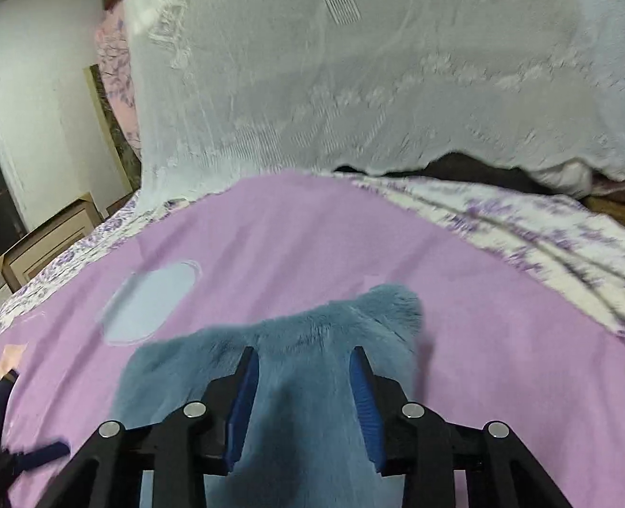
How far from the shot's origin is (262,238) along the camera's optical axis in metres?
0.414

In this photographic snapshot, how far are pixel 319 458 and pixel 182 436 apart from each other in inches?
2.56

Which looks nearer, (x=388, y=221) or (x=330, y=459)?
(x=330, y=459)

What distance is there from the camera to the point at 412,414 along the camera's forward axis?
70mm

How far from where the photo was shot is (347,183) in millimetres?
472

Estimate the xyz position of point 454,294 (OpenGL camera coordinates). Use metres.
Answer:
(0.134, -0.036, -0.252)

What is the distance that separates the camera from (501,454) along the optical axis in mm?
50

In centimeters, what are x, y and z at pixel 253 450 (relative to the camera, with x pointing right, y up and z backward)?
(-2.5, -8.3, -10.4)

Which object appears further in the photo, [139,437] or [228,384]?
[228,384]

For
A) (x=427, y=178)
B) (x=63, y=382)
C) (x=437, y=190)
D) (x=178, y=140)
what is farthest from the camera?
(x=178, y=140)

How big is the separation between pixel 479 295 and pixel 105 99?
5.554 ft

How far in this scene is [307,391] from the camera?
12.4cm

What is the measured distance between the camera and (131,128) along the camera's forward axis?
113.2cm

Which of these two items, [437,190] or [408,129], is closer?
[437,190]

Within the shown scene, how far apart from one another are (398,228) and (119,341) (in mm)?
375

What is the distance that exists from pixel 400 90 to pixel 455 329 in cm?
40.6

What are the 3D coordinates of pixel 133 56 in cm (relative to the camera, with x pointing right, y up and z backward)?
(-55.5, 64.7, -64.8)

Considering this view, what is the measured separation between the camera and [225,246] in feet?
1.411

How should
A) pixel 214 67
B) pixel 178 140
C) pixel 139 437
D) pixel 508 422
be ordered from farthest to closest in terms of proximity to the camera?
1. pixel 178 140
2. pixel 214 67
3. pixel 508 422
4. pixel 139 437

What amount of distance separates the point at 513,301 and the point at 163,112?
0.921 m

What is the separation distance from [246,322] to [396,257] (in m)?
0.173

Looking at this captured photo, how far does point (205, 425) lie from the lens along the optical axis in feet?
0.217

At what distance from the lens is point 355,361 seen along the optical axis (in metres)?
0.107
